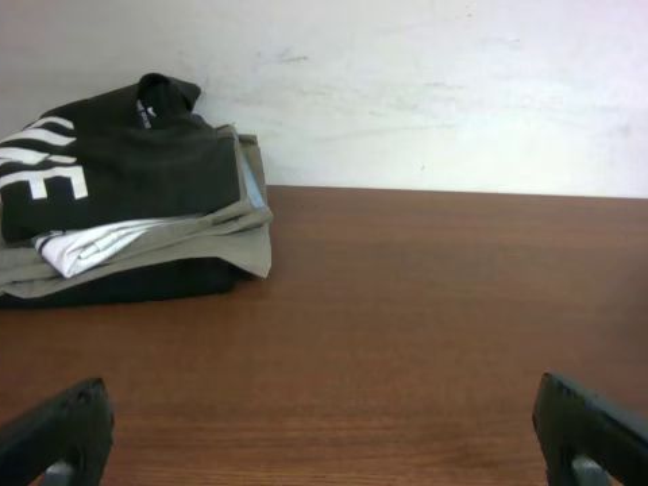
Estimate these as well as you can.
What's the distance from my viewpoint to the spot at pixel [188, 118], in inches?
19.3

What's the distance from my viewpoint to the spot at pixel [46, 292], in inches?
14.5

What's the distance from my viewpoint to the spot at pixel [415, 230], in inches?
20.9

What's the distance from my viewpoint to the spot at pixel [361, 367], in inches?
13.2

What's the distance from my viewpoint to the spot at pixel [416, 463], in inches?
10.5

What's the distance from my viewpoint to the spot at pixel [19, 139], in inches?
18.1

